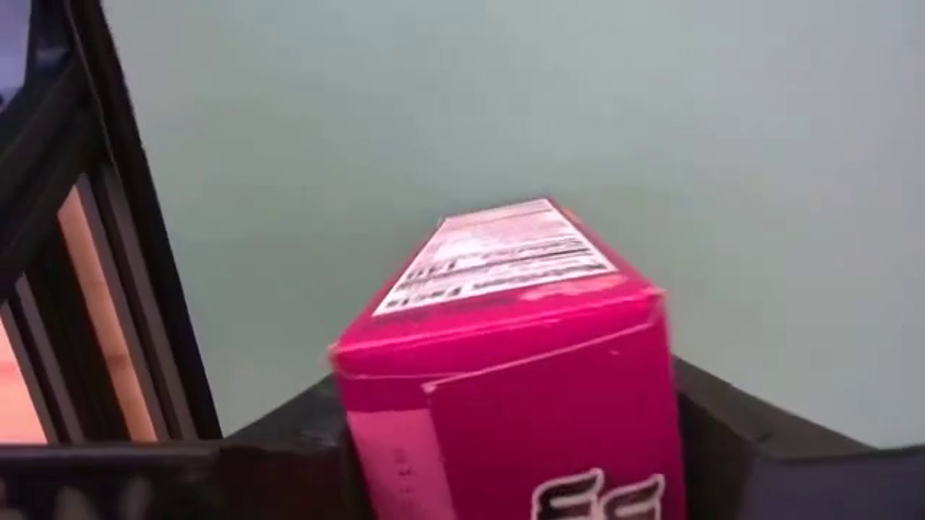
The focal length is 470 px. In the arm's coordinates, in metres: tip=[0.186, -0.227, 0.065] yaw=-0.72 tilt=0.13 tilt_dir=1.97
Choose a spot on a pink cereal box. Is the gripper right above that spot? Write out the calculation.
Pink cereal box: pixel (505, 361)
Going straight down, the gripper lands at: (509, 346)
Offset right in the picture ≈ 0.001 m
Offset up in the picture ≈ 0.022 m, ignoring height (the point only appears below the landing spot because of the viewpoint)
Picture right, in the arm's axes = (cos(yaw), sin(yaw)) = (cos(-0.72), sin(-0.72)) = (0.752, -0.659)
Picture up, in the arm's axes = (-sin(yaw), cos(yaw)) = (0.659, 0.752)
Move = offset right × picture right + offset up × picture up = 0.001 × (0.752, -0.659) + 0.022 × (0.659, 0.752) = (0.015, 0.016) m
New position = tip + move = (0.186, -0.227) + (0.015, 0.016) = (0.201, -0.211) m
Length of the move = √(0.015² + 0.016²) = 0.022 m
Lined up (within 0.02 m)? 0.022 ≥ 0.02, so no
